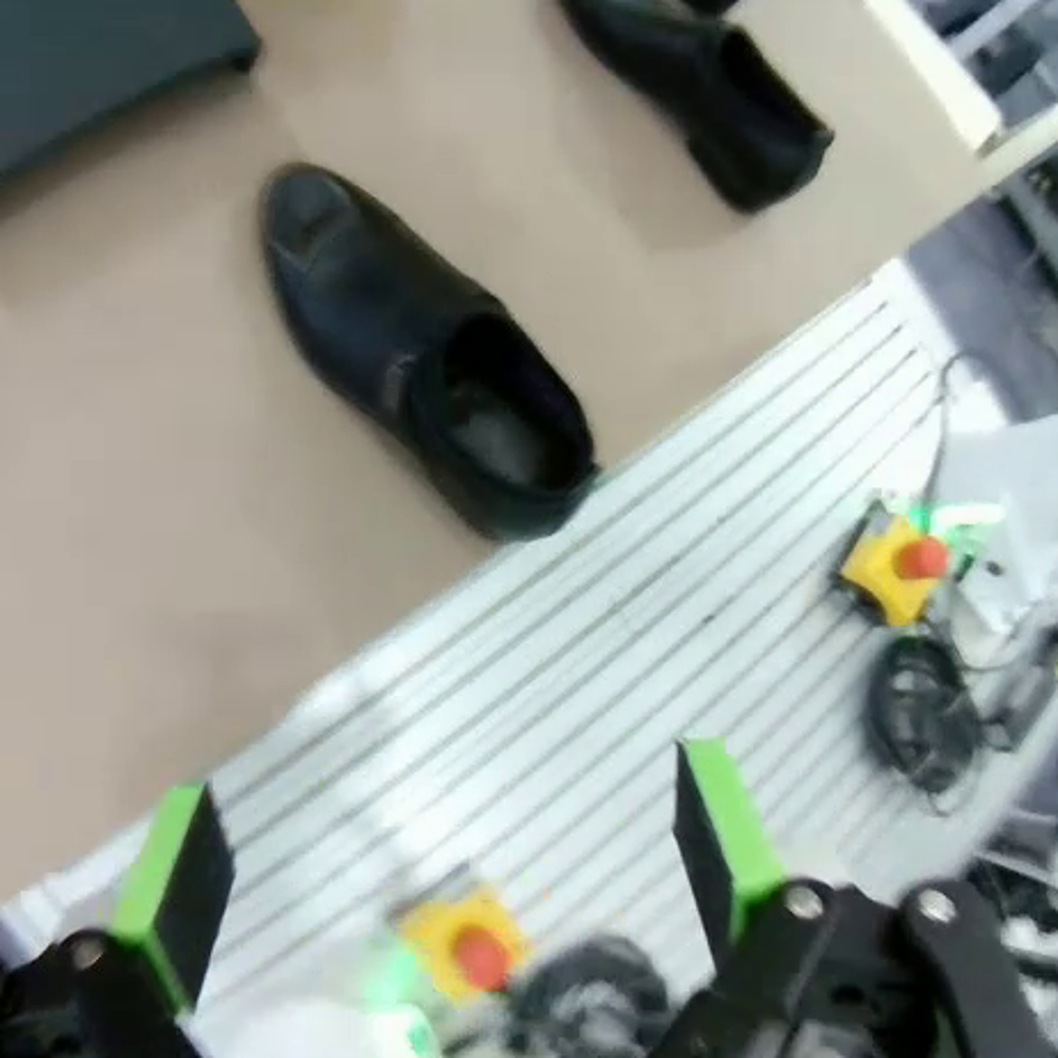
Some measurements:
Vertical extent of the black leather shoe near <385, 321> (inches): 3.5
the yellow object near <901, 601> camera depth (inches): 26.3
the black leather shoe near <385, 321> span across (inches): 3.7
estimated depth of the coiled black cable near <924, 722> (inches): 27.5
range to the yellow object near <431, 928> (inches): 21.6
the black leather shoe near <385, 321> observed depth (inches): 17.1
